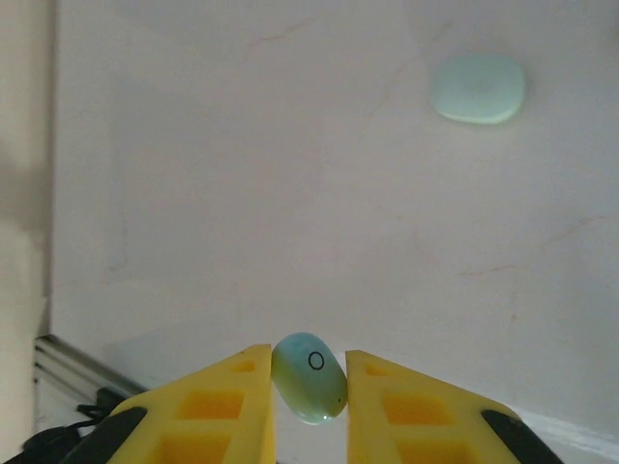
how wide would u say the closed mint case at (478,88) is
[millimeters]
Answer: I'd put it at 59mm.
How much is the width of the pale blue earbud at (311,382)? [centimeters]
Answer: Probably around 1.5cm.
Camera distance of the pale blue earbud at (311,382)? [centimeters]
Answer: Estimated at 8.6cm.
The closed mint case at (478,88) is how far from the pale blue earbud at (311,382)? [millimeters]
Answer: I get 238mm.
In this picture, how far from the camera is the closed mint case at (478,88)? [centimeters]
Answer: It's about 25.0cm away.
